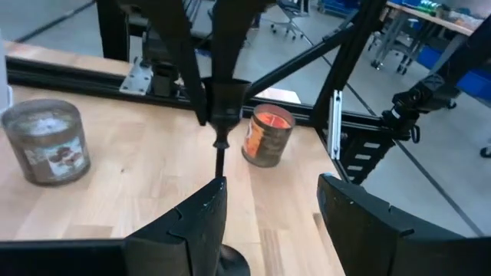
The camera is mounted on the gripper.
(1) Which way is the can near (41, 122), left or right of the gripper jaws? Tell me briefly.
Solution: Left, no doubt.
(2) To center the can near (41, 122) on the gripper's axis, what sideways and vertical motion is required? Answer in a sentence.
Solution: Shift 25.3 cm to the left and 2.3 cm down.
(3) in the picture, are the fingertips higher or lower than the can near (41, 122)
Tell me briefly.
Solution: The fingertips are lower in the picture.
